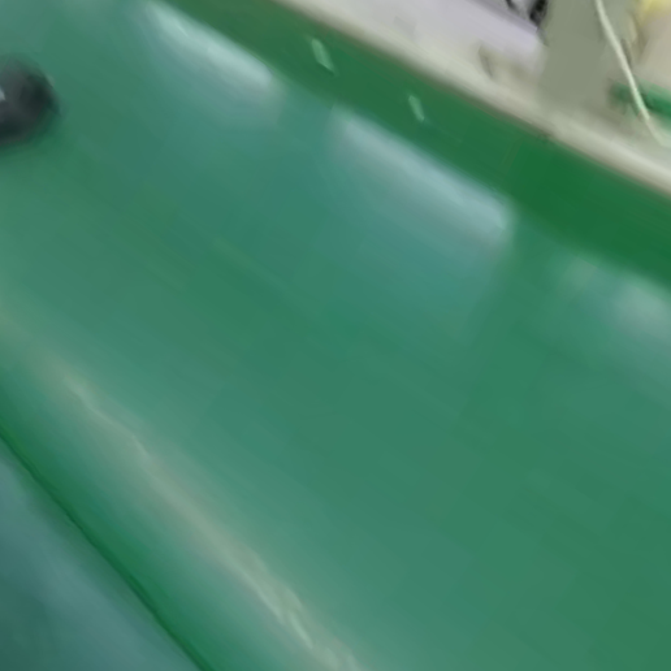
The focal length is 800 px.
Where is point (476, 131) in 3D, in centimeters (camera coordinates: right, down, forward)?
(12.3, -17.8, 73.0)

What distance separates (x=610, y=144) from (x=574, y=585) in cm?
43.6

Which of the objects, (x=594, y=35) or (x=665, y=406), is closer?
(x=594, y=35)

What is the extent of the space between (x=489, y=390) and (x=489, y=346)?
44 millimetres

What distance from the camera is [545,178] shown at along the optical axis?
75.8 centimetres

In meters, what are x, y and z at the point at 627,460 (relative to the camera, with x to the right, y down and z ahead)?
(0.282, 0.123, 0.794)

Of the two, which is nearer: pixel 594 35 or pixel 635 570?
pixel 594 35

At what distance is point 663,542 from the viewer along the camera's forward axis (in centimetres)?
77.9

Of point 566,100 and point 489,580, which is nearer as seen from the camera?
point 566,100

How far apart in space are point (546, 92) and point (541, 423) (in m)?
0.353

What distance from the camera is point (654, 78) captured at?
0.573 metres

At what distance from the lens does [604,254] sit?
2.554 feet

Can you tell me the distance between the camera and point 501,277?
77.0 centimetres

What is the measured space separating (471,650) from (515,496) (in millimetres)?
157

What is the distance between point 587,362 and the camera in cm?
79.2

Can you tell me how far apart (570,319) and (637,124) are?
26.3 centimetres

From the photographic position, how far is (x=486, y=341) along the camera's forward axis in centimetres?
77.6

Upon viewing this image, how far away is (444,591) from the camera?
0.779 m

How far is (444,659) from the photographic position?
2.527 feet

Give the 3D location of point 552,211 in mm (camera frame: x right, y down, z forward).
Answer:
(198, -113, 765)

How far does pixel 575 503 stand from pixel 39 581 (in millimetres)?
505
